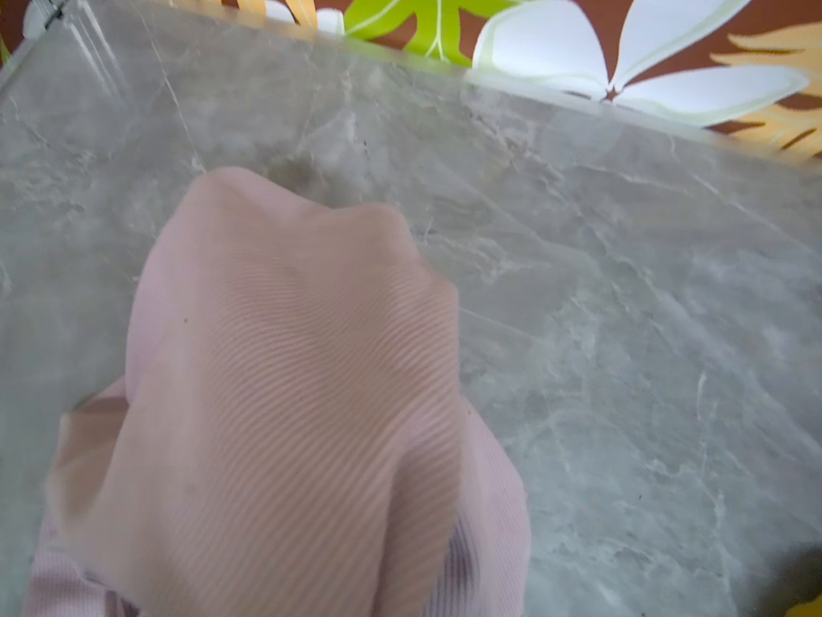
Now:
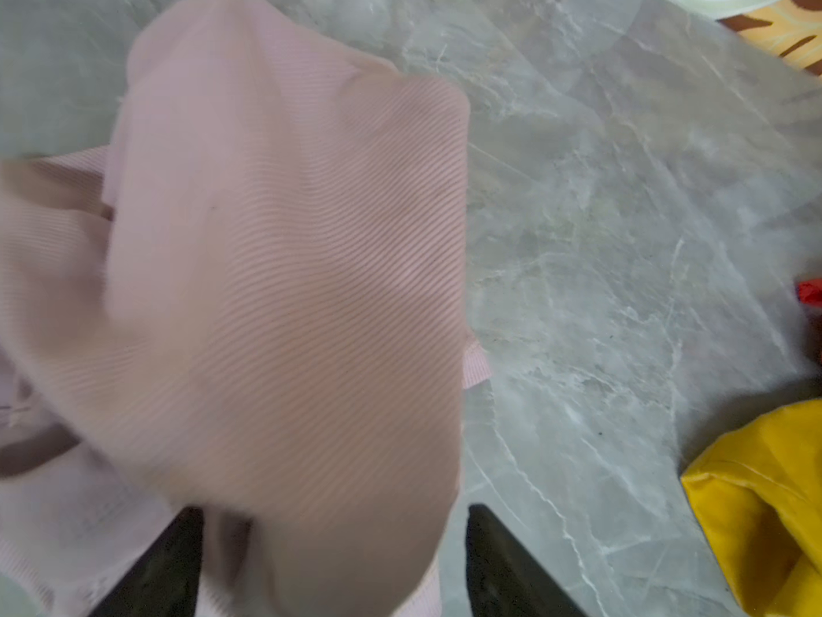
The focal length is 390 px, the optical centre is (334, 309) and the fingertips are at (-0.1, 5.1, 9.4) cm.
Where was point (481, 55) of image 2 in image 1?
[467, 221]
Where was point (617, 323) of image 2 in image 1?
[644, 480]
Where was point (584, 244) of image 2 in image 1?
[595, 396]
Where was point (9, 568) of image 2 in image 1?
out of view
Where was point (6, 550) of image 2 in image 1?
out of view
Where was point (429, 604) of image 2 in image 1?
out of view
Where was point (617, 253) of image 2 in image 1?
[633, 401]
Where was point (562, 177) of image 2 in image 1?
[563, 328]
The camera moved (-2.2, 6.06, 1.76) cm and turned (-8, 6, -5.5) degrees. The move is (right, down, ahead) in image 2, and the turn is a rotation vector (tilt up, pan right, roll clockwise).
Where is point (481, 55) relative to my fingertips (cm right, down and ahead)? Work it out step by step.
In image 1: (467, 221)
Lens distortion: small, but non-square pixels can throw off triangulation
Depth ≈ 23.2 cm
Right of the camera ≈ 8.8 cm
Down from the camera ≈ -14.2 cm
Offset = (right, down, depth) − fingertips = (8.8, -14.2, 23.2) − (-0.1, 5.1, 9.4) = (8.9, -19.3, 13.8) cm
Between the fingers? no
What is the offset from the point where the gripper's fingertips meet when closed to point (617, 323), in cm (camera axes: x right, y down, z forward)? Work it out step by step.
In image 1: (644, 480)
Lens distortion: small, but non-square pixels can throw off triangulation
Depth ≈ 21.2 cm
Right of the camera = (x − centre x) × depth ÷ focal length = (617 − 334) × 21.2 ÷ 390 = 15.4 cm
Down from the camera = (y − centre y) × depth ÷ focal length = (323 − 309) × 21.2 ÷ 390 = 0.8 cm
Offset = (right, down, depth) − fingertips = (15.4, 0.8, 21.2) − (-0.1, 5.1, 9.4) = (15.5, -4.3, 11.8) cm
Between the fingers? no
